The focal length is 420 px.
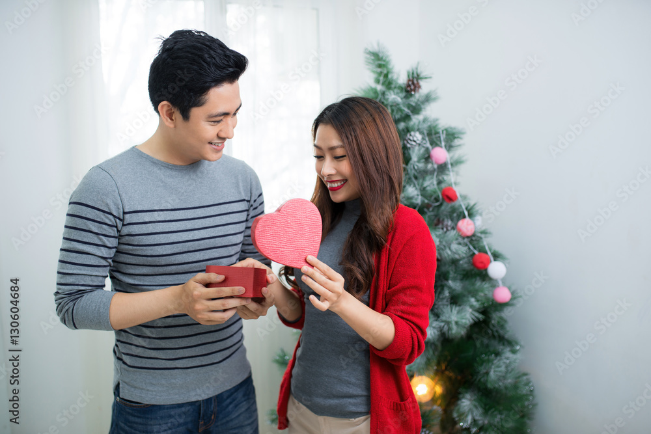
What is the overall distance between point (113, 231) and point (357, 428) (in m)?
0.84

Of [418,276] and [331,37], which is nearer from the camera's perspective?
[418,276]

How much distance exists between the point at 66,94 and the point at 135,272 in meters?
1.38

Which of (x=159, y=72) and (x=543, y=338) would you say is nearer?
(x=159, y=72)

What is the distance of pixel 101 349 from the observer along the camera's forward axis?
7.13 feet

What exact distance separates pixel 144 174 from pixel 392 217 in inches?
27.6

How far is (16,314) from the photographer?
205 cm

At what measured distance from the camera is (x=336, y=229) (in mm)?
1281

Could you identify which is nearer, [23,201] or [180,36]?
[180,36]

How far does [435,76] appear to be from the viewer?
276 cm

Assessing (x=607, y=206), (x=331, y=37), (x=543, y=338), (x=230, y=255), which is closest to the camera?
(x=230, y=255)

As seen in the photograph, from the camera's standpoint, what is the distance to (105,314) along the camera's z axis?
41.0 inches

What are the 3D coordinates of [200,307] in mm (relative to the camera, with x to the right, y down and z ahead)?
(-299, 217, 1003)

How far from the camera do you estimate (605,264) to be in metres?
1.84

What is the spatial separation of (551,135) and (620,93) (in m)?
0.34

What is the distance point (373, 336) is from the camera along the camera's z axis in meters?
1.03

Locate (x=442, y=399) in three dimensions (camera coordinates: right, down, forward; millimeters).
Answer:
(586, 914, 2096)

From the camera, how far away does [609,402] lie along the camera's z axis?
1.85 metres

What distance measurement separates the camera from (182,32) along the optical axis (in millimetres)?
1142

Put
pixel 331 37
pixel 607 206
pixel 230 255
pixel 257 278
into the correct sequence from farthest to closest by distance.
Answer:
pixel 331 37 → pixel 607 206 → pixel 230 255 → pixel 257 278

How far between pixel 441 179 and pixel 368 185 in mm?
933

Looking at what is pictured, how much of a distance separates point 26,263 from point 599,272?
8.83ft

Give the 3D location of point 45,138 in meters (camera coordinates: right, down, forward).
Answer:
(-1.37, -0.38, 2.04)
